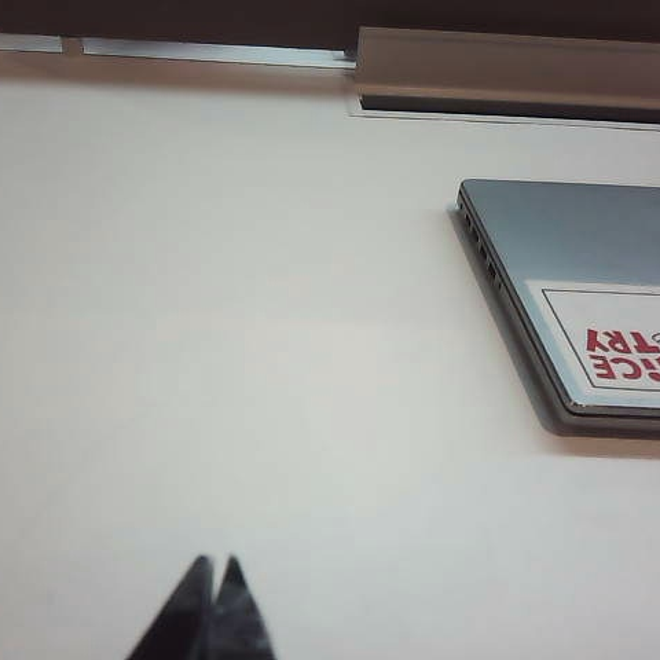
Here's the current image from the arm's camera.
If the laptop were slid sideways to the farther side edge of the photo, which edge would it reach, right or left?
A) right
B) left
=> B
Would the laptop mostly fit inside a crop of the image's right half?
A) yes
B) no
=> A
